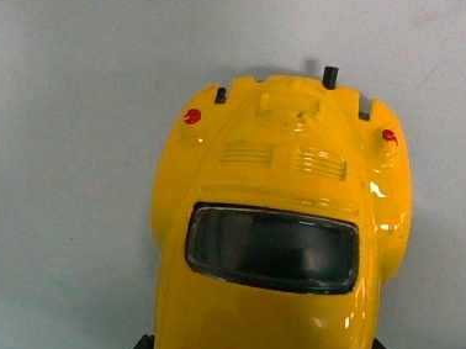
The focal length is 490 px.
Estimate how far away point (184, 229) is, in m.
0.077
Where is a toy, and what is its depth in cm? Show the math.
Pixel: (281, 197)
Edges: (157, 292), (379, 292)
Span in the image = 379 - 157 = 222 px
Actual span: about 3.5 cm
Distance = focal length * actual span / span in the image = 490 * 3.5 / 222 = 7.7 cm
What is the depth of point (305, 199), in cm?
7.3
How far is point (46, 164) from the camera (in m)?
0.132
